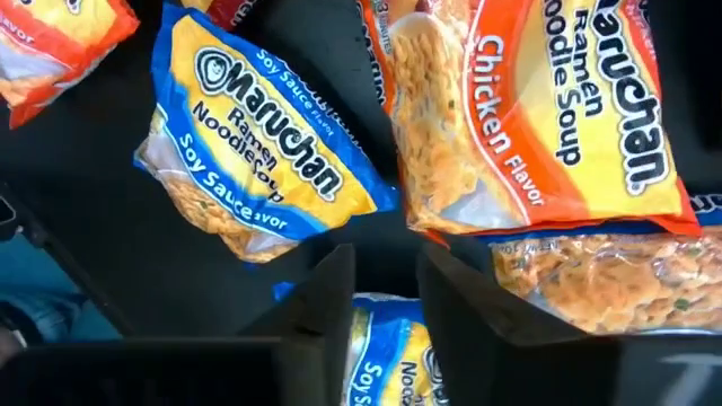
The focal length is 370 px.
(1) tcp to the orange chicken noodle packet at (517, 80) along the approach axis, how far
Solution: about 5.5 cm
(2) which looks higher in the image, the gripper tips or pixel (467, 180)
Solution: pixel (467, 180)
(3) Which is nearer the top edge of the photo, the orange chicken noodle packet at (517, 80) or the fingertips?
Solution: the orange chicken noodle packet at (517, 80)
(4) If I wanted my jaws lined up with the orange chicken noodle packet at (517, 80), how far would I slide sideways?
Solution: right: 5.1 cm
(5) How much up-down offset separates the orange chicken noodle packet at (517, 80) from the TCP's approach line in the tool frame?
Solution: up: 5.0 cm
